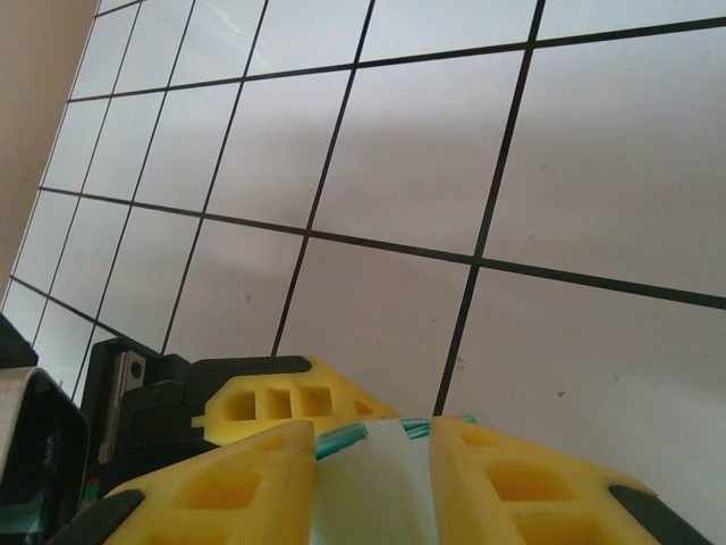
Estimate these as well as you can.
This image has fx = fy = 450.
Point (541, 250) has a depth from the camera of 18 cm.
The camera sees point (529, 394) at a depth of 17 cm.
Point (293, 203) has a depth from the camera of 26 cm.
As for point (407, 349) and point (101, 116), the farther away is point (101, 116).
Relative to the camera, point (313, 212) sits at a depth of 25 cm.
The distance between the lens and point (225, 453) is 7 cm.
